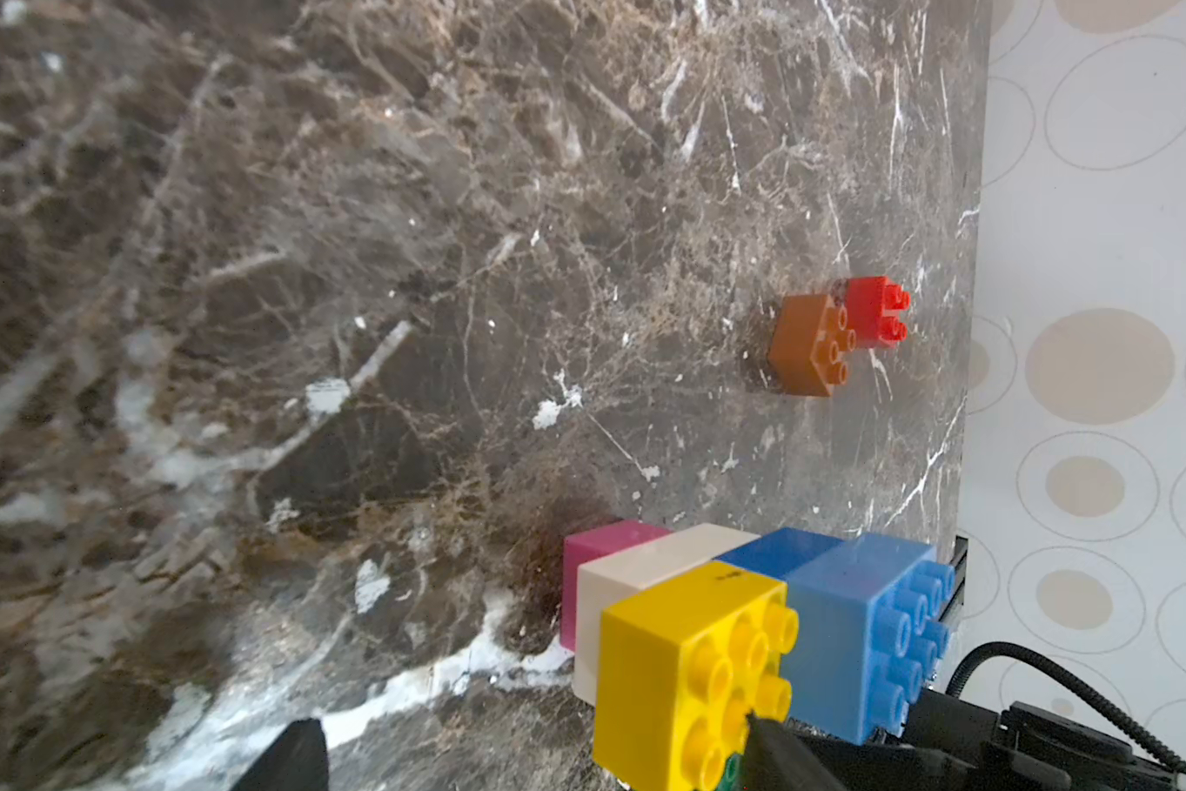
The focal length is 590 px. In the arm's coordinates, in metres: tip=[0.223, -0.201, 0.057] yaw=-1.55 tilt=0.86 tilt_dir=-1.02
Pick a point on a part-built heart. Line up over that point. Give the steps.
Part-built heart: at (700, 613)
Where the gripper would land: (378, 653)
Offset right in the picture ≈ 0.042 m
Offset up in the picture ≈ 0.012 m
Picture right, in the arm's axes = (cos(yaw), sin(yaw)) = (cos(-1.55), sin(-1.55)) = (0.021, -1.000)
Picture up, in the arm's axes = (-sin(yaw), cos(yaw)) = (1.000, 0.021)
Move = offset right × picture right + offset up × picture up = 0.042 × (0.021, -1.000) + 0.012 × (1.000, 0.021) = (0.013, -0.042) m
New position = tip + move = (0.223, -0.201) + (0.013, -0.042) = (0.236, -0.243) m
Length of the move = √(0.013² + (-0.042)²) = 0.044 m
Lined up already (within 0.02 m)? 0.044 ≥ 0.02, so no
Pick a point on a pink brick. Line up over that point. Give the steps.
Pink brick: at (608, 549)
Where the gripper would land: (378, 653)
Offset right in the picture ≈ 0.059 m
Offset up in the picture ≈ 0.014 m
Picture right, in the arm's axes = (cos(yaw), sin(yaw)) = (cos(-1.55), sin(-1.55)) = (0.021, -1.000)
Picture up, in the arm's axes = (-sin(yaw), cos(yaw)) = (1.000, 0.021)
Move = offset right × picture right + offset up × picture up = 0.059 × (0.021, -1.000) + 0.014 × (1.000, 0.021) = (0.015, -0.059) m
New position = tip + move = (0.223, -0.201) + (0.015, -0.059) = (0.238, -0.260) m
Length of the move = √(0.015² + (-0.059)²) = 0.061 m
Lined up already (within 0.02 m)? 0.061 ≥ 0.02, so no
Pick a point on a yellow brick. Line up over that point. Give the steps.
Yellow brick: at (686, 675)
Where the gripper would land: (378, 653)
Offset right in the picture ≈ 0.030 m
Offset up in the picture ≈ 0.005 m (measured in the arm's xy plane; from this camera angle, the point appears below the landing spot)
Picture right, in the arm's axes = (cos(yaw), sin(yaw)) = (cos(-1.55), sin(-1.55)) = (0.021, -1.000)
Picture up, in the arm's axes = (-sin(yaw), cos(yaw)) = (1.000, 0.021)
Move = offset right × picture right + offset up × picture up = 0.030 × (0.021, -1.000) + 0.005 × (1.000, 0.021) = (0.006, -0.030) m
New position = tip + move = (0.223, -0.201) + (0.006, -0.030) = (0.229, -0.231) m
Length of the move = √(0.006² + (-0.030)²) = 0.031 m
Lined up already (within 0.02 m)? 0.031 ≥ 0.02, so no
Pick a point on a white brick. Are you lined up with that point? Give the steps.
White brick: at (654, 571)
Where the gripper would land: (378, 653)
Offset right in the picture ≈ 0.055 m
Offset up in the picture ≈ 0.013 m
Picture right, in the arm's axes = (cos(yaw), sin(yaw)) = (cos(-1.55), sin(-1.55)) = (0.021, -1.000)
Picture up, in the arm's axes = (-sin(yaw), cos(yaw)) = (1.000, 0.021)
Move = offset right × picture right + offset up × picture up = 0.055 × (0.021, -1.000) + 0.013 × (1.000, 0.021) = (0.014, -0.055) m
New position = tip + move = (0.223, -0.201) + (0.014, -0.055) = (0.237, -0.256) m
Length of the move = √(0.014² + (-0.055)²) = 0.057 m
Lined up (within 0.02 m)? 0.057 ≥ 0.02, so no
